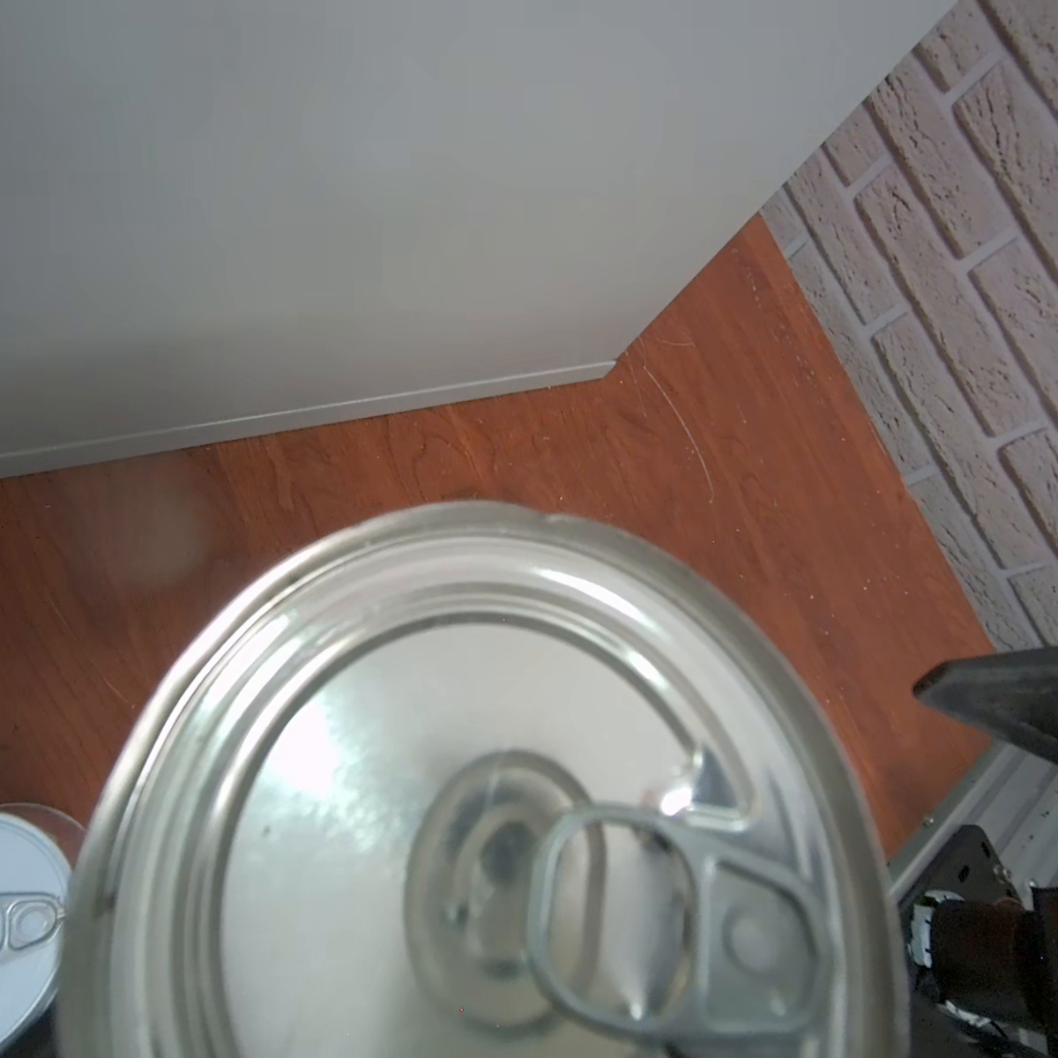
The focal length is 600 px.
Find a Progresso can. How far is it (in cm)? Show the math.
Pixel: (398, 707)
Endpoints: (109, 780), (853, 780)
Span in the image = 853 − 109 = 744 px
Physical span ≈ 8.3 cm
Distance from the camera = focal length × physical span / span in the image = 600 × 8.3 / 744 = 6.7 cm
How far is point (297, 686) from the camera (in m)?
0.071
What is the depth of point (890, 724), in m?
0.475
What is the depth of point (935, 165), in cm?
53.3
